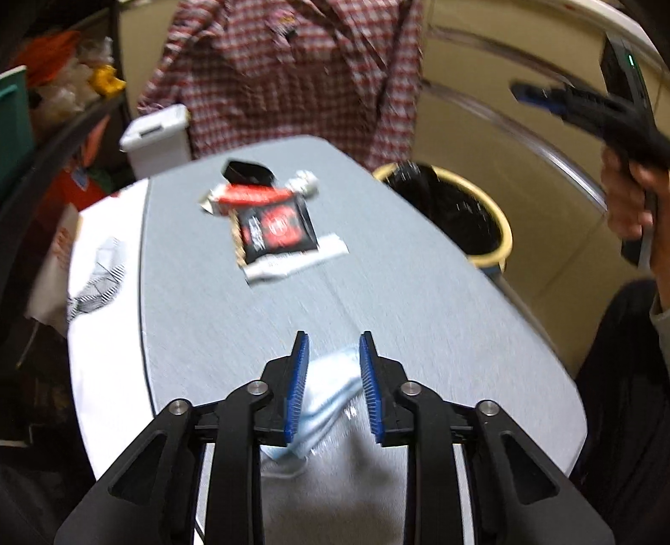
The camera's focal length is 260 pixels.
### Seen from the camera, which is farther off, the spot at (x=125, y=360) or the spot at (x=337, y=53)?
I think the spot at (x=337, y=53).

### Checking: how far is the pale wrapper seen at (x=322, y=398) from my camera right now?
Somewhere near 5.9 inches.

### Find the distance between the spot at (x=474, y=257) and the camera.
About 13.6 inches from the camera.

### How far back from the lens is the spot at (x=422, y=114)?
About 24.2 inches.

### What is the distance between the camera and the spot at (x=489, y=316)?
Close to 9.7 inches.

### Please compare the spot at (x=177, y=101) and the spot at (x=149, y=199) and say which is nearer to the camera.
The spot at (x=149, y=199) is nearer the lens.

